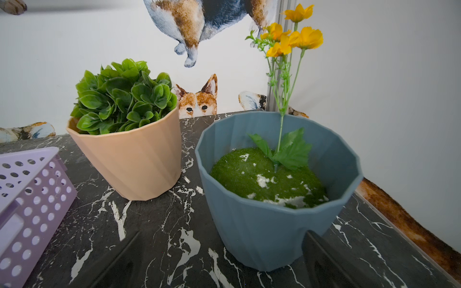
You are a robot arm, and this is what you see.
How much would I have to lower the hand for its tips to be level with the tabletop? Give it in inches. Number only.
4.3
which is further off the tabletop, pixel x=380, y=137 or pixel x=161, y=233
pixel x=380, y=137
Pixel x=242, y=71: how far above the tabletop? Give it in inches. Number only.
4.3
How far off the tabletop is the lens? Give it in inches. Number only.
8.1
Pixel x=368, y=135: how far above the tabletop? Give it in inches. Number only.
2.1
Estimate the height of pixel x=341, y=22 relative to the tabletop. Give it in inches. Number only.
8.2
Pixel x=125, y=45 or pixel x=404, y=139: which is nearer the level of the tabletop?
pixel x=404, y=139
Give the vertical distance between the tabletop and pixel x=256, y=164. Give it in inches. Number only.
3.1
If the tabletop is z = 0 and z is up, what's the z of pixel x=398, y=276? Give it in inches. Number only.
0.0
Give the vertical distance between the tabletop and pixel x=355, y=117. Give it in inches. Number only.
2.8
